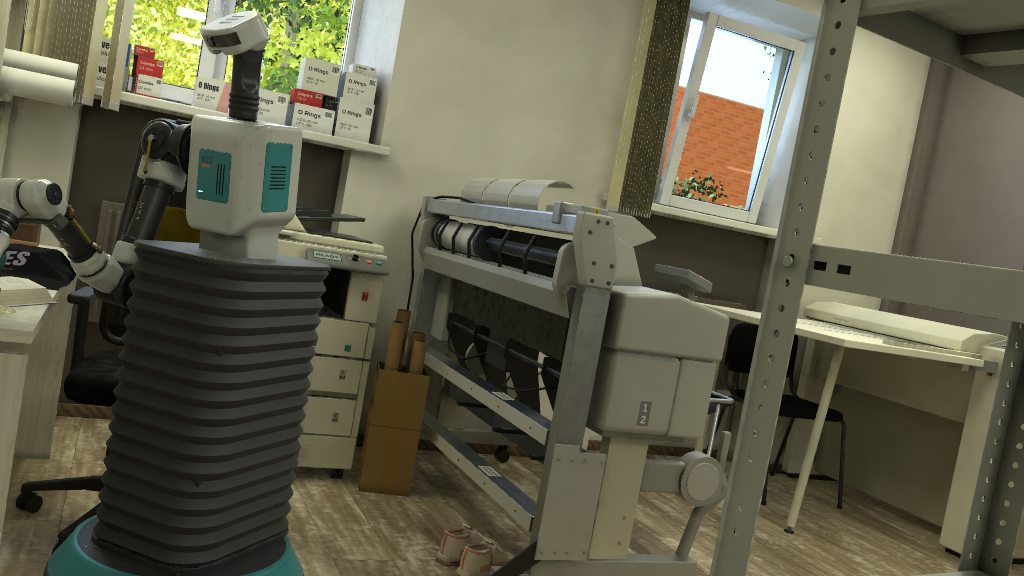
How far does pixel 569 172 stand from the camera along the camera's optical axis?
168.48 inches

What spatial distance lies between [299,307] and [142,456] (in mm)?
456

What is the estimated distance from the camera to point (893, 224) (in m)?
5.142

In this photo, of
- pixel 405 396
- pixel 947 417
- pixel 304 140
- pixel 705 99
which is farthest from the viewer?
pixel 705 99

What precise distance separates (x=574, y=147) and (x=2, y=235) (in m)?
2.957

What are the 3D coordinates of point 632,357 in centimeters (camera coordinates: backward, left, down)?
(-258.2, -35.3, 20.4)

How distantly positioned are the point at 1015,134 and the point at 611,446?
333.2cm

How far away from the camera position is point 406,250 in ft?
13.148

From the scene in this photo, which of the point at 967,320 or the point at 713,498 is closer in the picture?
the point at 713,498

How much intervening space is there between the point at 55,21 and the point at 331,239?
127.3 centimetres

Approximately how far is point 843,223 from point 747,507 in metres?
4.334

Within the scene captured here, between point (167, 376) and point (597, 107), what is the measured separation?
2.902 metres

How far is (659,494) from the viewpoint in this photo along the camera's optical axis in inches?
162.15

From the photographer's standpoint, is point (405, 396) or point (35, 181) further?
point (405, 396)

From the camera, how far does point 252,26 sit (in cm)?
184.5

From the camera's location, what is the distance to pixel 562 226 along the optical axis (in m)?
2.635

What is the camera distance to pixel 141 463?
187.5 cm

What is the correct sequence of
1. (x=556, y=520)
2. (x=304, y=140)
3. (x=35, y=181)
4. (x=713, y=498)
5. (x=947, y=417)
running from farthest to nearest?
1. (x=947, y=417)
2. (x=304, y=140)
3. (x=713, y=498)
4. (x=556, y=520)
5. (x=35, y=181)

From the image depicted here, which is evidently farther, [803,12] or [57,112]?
[803,12]

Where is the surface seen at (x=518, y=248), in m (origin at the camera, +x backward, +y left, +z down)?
(-3.044, -0.022, -0.137)

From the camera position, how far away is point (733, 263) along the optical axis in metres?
4.999

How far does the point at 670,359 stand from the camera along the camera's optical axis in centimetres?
264.1

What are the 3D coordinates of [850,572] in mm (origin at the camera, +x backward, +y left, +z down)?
(-3472, -1335, 1122)
